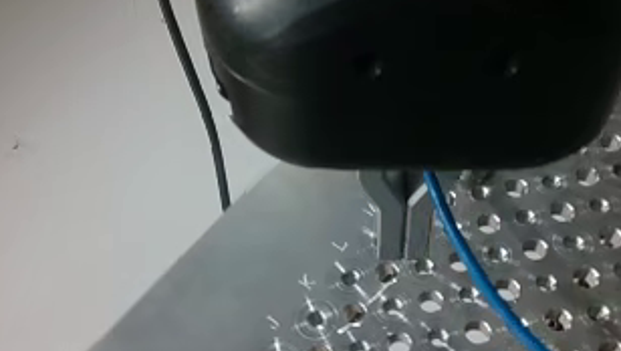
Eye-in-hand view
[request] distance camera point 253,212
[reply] 25.5 cm.
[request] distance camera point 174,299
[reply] 23.9 cm.
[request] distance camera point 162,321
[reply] 23.4 cm.
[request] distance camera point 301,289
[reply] 23.2 cm.
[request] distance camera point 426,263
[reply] 23.1 cm.
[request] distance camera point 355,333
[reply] 21.8 cm.
